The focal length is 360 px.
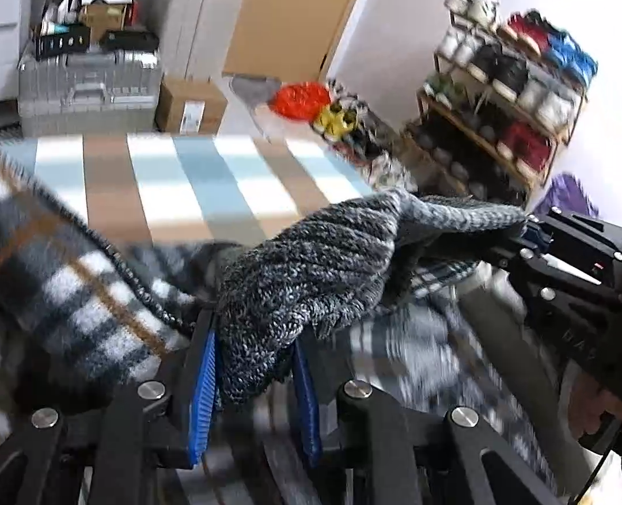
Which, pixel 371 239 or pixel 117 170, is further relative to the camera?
pixel 117 170

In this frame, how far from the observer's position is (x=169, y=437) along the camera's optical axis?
0.063 meters

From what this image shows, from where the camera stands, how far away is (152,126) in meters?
1.010

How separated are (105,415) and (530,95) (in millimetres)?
1341

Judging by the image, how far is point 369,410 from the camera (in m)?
0.073

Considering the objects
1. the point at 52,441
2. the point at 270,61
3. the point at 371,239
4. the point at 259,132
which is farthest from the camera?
the point at 270,61

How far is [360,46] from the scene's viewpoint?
5.834 feet

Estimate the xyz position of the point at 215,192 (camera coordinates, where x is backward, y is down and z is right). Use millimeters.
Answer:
(-407, -72, -114)

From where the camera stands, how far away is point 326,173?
1.789 ft

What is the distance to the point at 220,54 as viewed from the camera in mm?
1138

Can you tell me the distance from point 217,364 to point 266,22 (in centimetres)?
191.8

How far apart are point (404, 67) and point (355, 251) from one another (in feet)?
5.960

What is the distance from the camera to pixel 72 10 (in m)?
0.710

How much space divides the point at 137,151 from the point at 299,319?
0.395 m

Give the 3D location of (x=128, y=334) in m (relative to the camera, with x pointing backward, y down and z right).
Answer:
(-0.140, 0.038, -0.080)

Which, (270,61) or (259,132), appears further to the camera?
(270,61)

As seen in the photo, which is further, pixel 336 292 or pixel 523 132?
pixel 523 132

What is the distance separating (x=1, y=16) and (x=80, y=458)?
1283 mm

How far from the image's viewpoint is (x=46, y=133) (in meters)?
0.808

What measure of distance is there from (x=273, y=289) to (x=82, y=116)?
1070 mm

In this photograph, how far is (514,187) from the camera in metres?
1.188

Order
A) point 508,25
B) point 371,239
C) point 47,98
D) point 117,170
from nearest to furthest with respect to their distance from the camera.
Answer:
point 371,239 → point 117,170 → point 47,98 → point 508,25

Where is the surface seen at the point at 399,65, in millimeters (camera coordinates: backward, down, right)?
(-1613, -951, 490)
